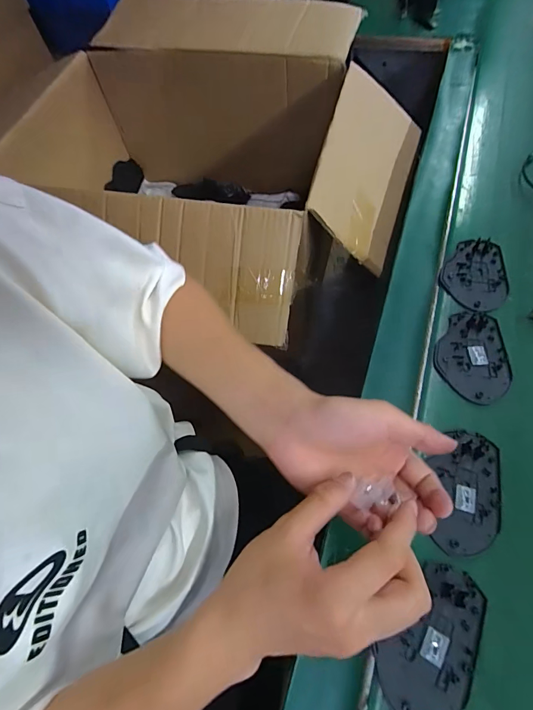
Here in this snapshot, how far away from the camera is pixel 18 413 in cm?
19.2

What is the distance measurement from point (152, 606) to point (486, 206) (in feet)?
2.151

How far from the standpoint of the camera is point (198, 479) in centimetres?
45.5

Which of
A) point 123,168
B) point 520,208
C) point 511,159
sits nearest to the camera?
point 520,208

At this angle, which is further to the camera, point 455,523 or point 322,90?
point 322,90

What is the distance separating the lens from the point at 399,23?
81.4cm

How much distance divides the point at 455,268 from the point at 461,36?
25.19 inches

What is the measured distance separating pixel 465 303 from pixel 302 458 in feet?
0.997

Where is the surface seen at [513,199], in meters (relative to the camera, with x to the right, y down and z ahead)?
(0.349, -0.221, 0.521)

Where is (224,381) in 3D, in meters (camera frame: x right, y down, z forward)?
(-0.036, 0.023, 0.314)

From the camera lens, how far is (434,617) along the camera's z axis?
0.294 meters

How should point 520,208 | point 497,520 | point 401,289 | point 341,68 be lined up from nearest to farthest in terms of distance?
1. point 497,520
2. point 401,289
3. point 520,208
4. point 341,68

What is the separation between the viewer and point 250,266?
480 millimetres

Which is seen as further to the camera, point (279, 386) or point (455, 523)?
point (455, 523)

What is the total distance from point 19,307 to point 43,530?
0.462ft

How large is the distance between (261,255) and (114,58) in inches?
23.28

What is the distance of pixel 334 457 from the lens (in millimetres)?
273

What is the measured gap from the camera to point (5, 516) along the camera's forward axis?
198 millimetres

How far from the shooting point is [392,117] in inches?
25.86

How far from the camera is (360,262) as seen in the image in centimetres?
52.2

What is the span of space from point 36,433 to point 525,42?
1.092 meters

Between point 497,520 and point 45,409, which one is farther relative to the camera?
point 497,520

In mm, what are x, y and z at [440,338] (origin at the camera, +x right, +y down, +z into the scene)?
(198, -19, 418)
